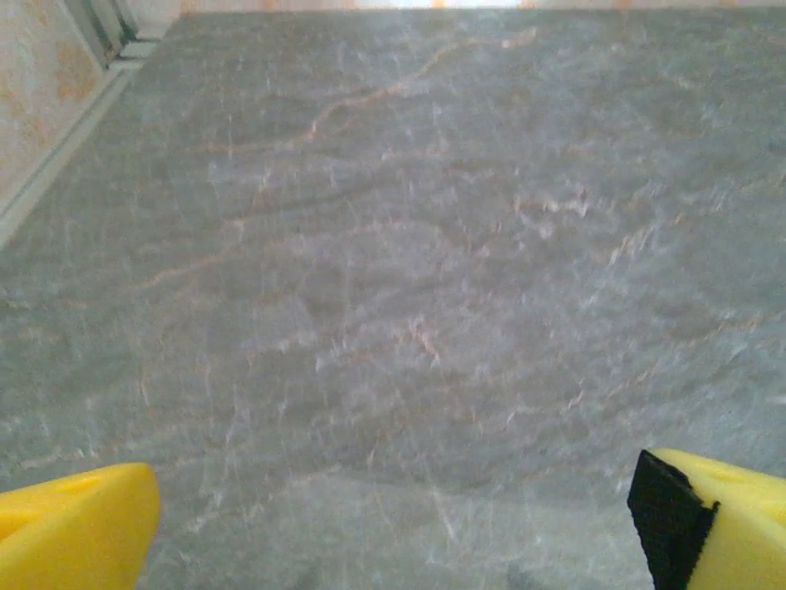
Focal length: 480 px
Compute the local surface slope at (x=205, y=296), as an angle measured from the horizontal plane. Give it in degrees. 0
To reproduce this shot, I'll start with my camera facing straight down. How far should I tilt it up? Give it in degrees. 36
